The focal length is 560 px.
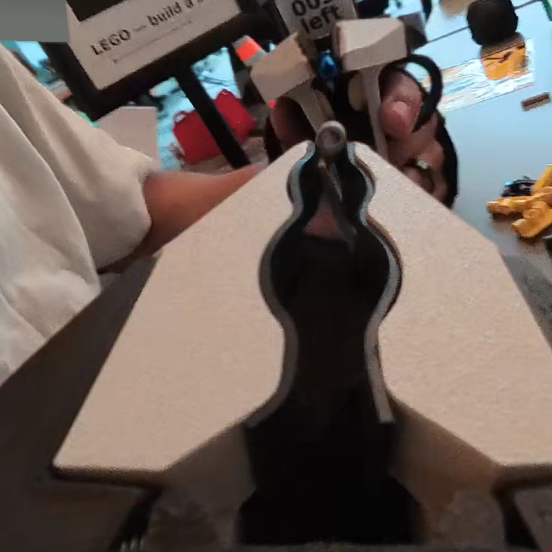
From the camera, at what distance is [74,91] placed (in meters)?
0.594

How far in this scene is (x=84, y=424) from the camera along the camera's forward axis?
0.243 feet

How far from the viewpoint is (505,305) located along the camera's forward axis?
0.273ft

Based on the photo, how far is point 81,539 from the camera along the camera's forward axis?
64 mm

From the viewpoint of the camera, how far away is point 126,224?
459mm

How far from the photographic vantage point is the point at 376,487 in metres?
0.223

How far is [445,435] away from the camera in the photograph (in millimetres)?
68

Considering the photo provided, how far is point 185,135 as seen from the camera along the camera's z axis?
335.7cm

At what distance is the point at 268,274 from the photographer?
0.093 meters
